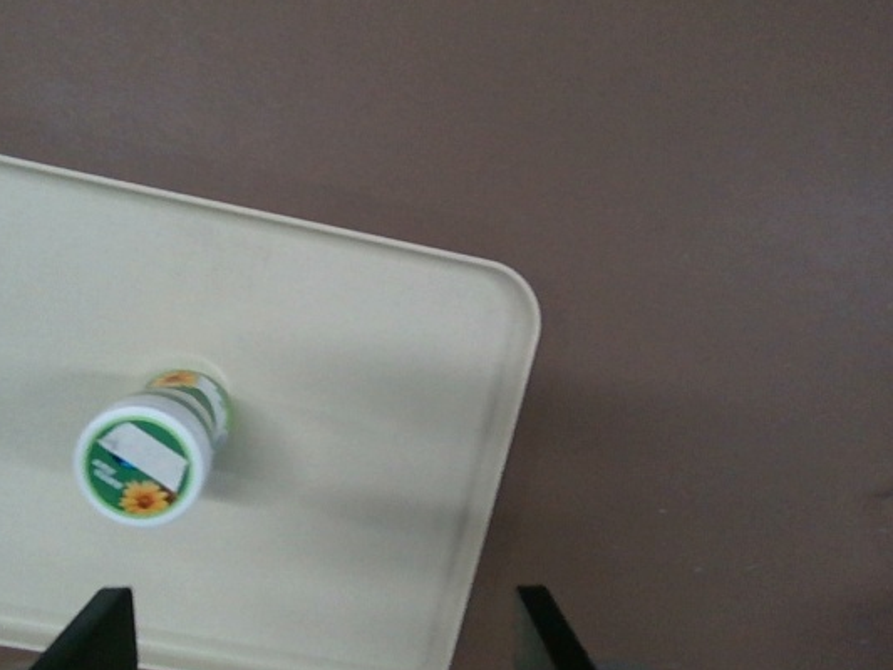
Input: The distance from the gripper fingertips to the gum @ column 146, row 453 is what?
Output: ~13.3 centimetres.
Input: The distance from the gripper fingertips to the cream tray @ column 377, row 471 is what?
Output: ~21.1 centimetres.
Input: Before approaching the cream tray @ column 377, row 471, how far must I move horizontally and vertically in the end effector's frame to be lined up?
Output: Right by 1.4 centimetres, down by 3.1 centimetres.
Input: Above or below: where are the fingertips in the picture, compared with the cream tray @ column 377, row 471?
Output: Below.
